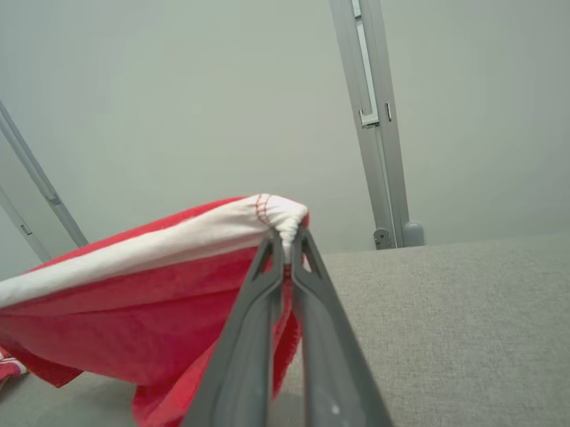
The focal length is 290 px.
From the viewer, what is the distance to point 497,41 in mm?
461

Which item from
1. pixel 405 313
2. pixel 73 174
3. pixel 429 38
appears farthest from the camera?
pixel 73 174

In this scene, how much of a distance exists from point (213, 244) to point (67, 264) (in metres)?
0.09

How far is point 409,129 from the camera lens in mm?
559

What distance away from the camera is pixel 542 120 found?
1.602ft

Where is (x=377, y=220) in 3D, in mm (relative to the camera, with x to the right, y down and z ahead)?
(208, 17, 664)

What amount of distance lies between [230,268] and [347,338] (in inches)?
3.25

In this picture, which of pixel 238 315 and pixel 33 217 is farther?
pixel 33 217

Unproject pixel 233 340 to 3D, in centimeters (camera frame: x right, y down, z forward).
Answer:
(-1.1, 2.7, 6.3)

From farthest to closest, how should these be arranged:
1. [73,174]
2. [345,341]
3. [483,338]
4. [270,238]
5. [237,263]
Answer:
[73,174] → [483,338] → [237,263] → [270,238] → [345,341]

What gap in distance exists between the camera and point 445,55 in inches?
19.33

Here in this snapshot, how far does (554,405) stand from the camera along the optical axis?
0.17 meters

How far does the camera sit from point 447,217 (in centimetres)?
61.5

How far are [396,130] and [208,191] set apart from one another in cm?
46.2

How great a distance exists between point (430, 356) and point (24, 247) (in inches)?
42.80

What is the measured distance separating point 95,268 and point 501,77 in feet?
2.03

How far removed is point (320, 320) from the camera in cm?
6.8

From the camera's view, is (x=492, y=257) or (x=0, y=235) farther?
(x=0, y=235)

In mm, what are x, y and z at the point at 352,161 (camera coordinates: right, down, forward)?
(143, -108, 616)

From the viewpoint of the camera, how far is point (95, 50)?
666mm

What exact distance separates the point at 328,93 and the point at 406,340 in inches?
18.51

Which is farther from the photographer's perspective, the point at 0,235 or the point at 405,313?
the point at 0,235

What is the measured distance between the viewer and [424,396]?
20.2cm
